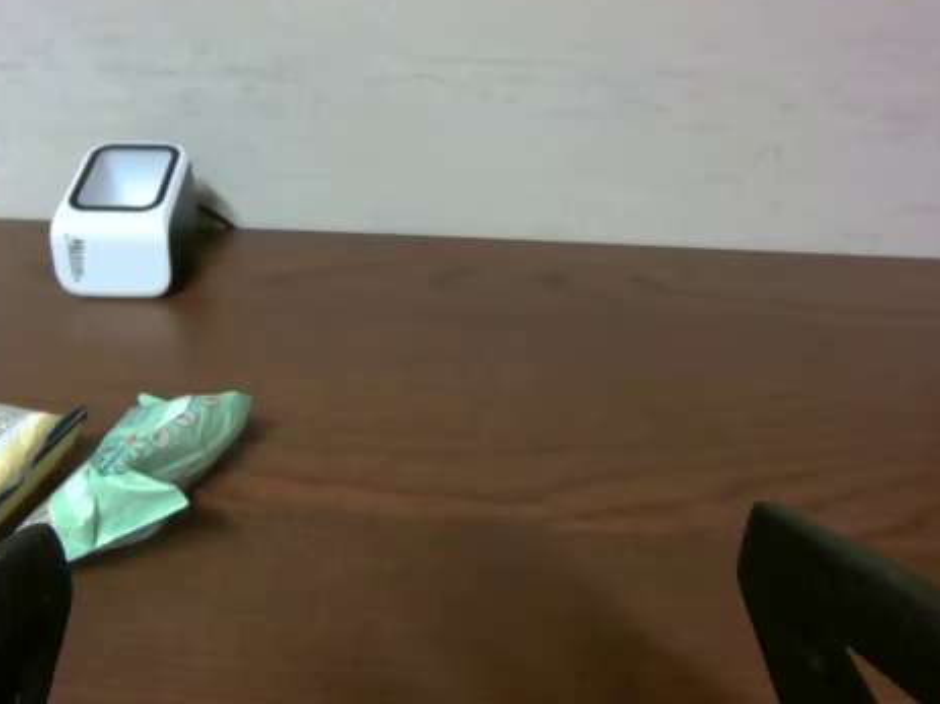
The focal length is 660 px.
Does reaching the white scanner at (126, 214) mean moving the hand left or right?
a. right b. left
b
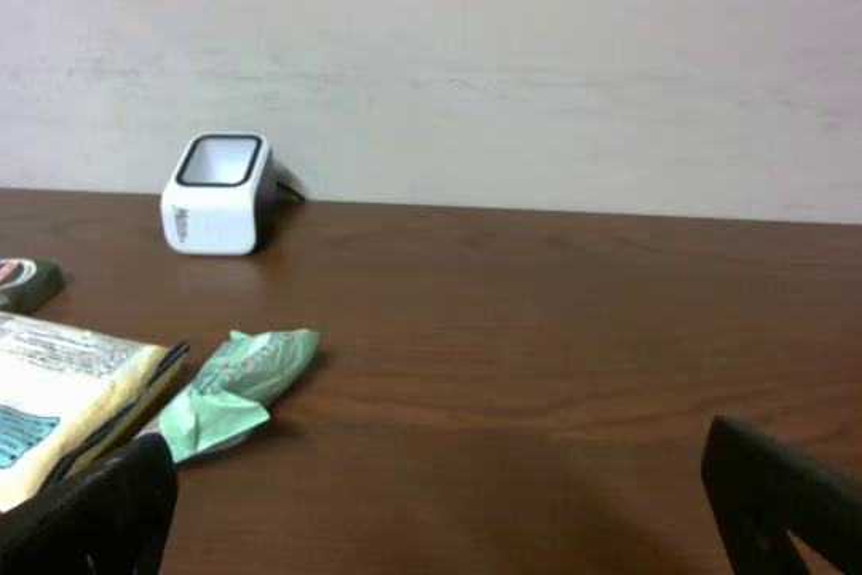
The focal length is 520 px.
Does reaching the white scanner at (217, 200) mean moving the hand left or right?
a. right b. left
b
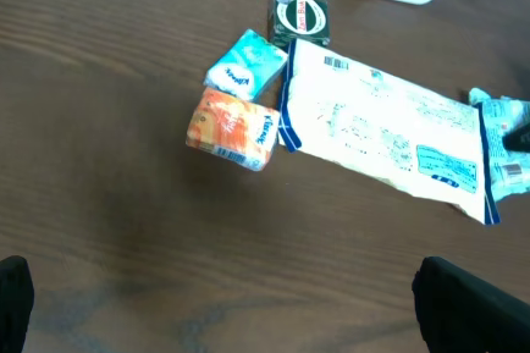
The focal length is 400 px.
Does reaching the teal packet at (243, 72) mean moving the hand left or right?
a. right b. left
a
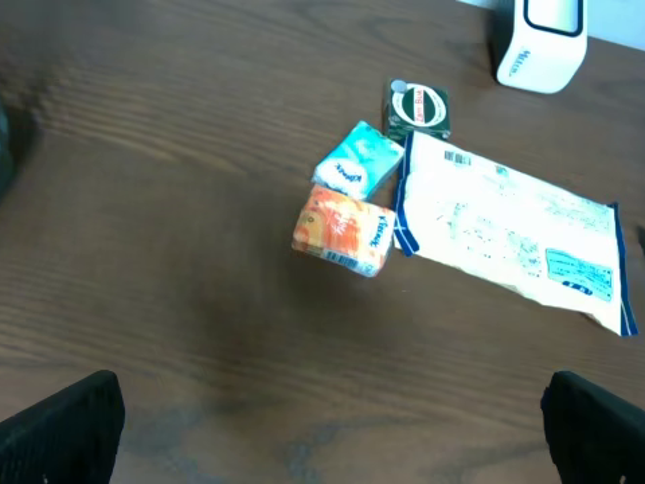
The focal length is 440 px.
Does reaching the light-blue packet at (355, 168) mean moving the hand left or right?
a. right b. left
a
